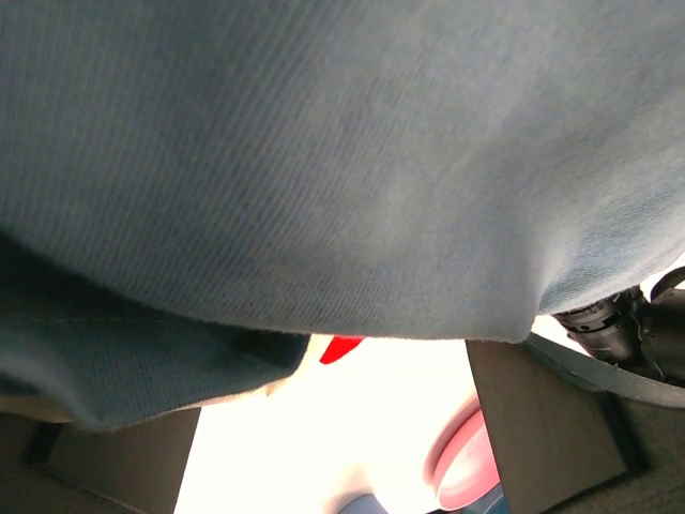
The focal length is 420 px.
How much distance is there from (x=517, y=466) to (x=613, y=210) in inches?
2.64

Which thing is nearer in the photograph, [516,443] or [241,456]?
[516,443]

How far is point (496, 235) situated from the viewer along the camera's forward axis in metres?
0.071

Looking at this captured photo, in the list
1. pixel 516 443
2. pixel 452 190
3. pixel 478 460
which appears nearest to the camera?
pixel 452 190

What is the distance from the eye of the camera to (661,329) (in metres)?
0.261

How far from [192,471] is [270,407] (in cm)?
7.4

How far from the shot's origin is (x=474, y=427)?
0.502m

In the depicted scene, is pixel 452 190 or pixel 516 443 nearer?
pixel 452 190

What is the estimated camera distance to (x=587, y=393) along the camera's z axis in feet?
0.243

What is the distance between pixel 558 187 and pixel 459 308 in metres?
0.026

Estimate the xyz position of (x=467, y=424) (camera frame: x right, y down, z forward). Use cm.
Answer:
(14.8, 19.5, 50.7)

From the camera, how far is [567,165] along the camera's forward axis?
6.8 centimetres

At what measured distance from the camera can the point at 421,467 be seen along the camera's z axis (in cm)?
51.6

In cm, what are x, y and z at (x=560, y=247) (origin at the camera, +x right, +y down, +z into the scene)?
(4.0, -0.3, 7.8)

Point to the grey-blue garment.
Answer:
(322,161)

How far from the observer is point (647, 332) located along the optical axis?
0.269 m

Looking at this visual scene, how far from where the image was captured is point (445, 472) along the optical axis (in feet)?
1.694

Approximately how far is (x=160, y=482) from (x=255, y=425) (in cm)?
23.5
